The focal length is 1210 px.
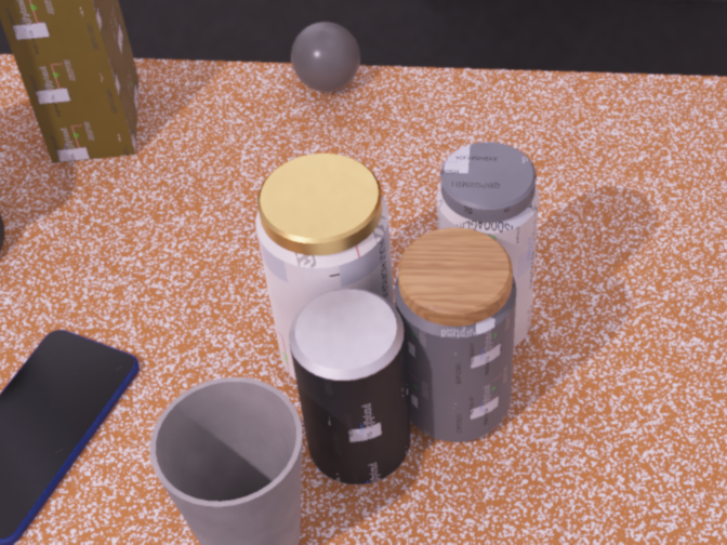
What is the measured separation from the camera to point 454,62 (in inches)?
83.73

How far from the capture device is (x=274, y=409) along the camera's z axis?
2.259 ft

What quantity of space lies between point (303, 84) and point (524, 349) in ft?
1.08

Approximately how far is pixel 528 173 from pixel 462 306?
0.334 feet

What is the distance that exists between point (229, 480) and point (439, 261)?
189mm

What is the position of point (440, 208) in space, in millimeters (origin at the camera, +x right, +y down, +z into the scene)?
(47, -39, 736)

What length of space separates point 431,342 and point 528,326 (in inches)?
5.64

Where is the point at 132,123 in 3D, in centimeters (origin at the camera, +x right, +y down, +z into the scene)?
(-18.5, -11.9, 97.2)

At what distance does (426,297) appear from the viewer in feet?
2.24

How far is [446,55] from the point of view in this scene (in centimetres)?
214.0

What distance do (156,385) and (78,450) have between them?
69 mm

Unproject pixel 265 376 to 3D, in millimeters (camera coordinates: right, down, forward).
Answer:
(-66, 71, 821)

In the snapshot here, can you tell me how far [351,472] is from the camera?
29.33 inches

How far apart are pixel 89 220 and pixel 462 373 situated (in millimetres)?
357

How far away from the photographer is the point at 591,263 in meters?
0.87

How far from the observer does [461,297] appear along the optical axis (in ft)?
2.23

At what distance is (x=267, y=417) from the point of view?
699mm

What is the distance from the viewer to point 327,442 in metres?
0.73
